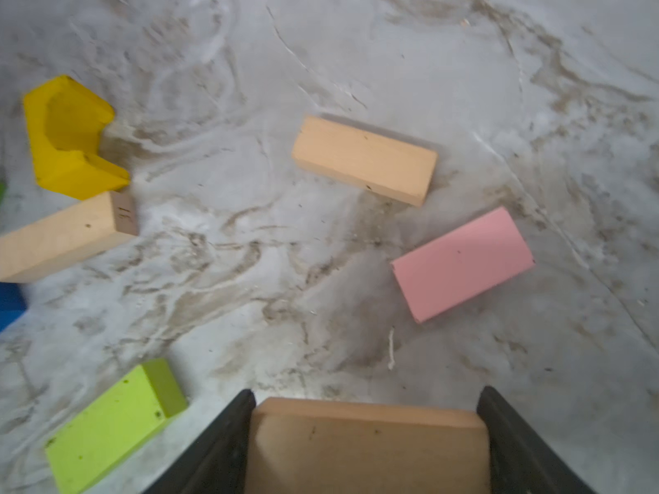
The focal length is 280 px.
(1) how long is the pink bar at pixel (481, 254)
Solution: about 5.9 centimetres
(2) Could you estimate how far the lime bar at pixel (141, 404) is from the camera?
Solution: about 13.3 centimetres
